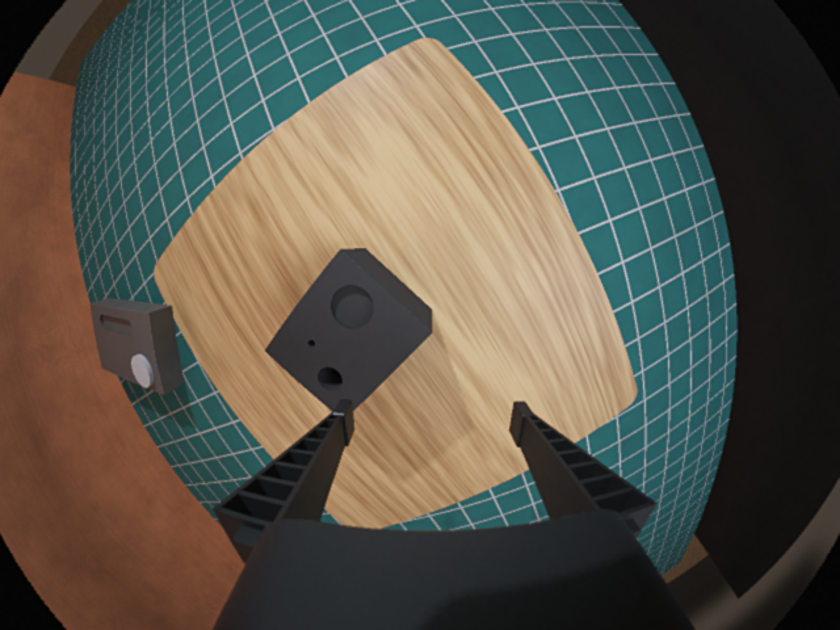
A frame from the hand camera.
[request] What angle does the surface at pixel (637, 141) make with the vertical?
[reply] About 90°
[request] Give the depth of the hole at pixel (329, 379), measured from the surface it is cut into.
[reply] About 0.026 m
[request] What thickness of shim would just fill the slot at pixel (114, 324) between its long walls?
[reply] About 0.020 m
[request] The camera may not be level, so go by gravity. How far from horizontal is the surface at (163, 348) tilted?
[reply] About 90°
